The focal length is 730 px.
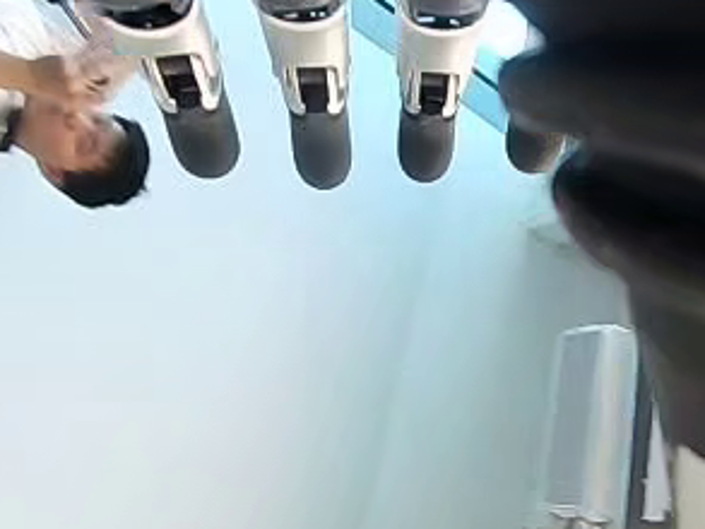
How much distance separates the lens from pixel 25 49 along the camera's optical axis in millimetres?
1139

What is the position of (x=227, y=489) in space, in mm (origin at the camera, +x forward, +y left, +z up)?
(2045, 317, -591)

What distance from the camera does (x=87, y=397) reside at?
1.93m

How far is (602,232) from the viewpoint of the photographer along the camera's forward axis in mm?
65

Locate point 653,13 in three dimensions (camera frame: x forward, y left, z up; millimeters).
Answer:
(52, -23, 19)

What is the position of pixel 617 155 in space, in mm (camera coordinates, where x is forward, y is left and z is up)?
(61, -23, 10)

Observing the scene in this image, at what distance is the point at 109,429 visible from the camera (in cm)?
194.6

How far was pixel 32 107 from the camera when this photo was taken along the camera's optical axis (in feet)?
4.07

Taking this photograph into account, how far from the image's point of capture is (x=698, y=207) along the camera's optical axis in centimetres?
5.8

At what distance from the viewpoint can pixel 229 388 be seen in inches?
81.62

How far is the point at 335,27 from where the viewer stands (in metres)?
0.14

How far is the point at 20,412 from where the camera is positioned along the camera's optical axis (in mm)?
1872
